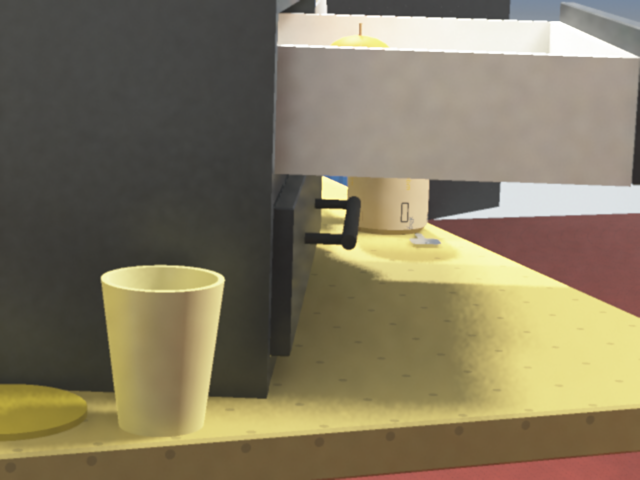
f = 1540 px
Comparing how far the key located at (424, 242) and the spot at pixel (53, 332) are from the camera, the nearer is the spot at pixel (53, 332).
The range from the camera to the spot at pixel (208, 15) is 86 centimeters.
Taking depth into account, the cup located at (162, 345) and the key located at (424, 242) are 59 centimeters apart.
